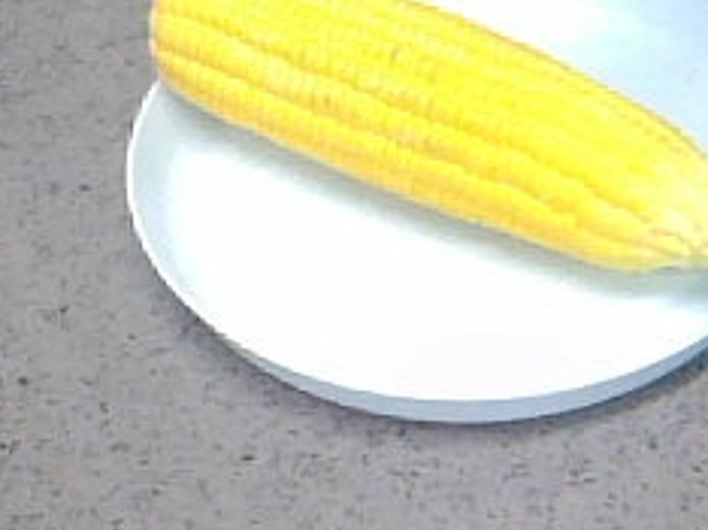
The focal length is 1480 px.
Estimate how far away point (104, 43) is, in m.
0.456
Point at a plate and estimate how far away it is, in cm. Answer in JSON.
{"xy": [385, 307], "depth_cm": 38.0}
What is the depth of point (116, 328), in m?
0.383
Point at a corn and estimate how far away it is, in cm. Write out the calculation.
Pixel: (304, 53)
Opposite edges: (443, 210), (511, 41)
Apparent size = √((511 - 443)² + (210 - 41)²) = 182 px
Physical size ≈ 4.4 cm
Depth = focal length · physical size / apparent size = 1480 · 4.4 / 182 = 35.8 cm
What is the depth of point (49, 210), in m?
0.411
